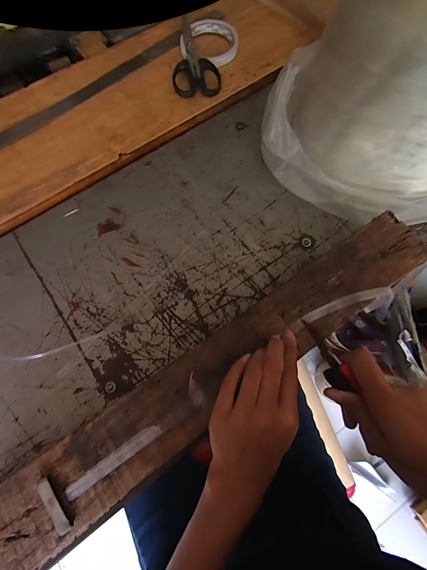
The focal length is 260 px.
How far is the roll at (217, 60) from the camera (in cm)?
44.3
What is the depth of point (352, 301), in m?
0.273
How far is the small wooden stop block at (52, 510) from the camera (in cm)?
21.5
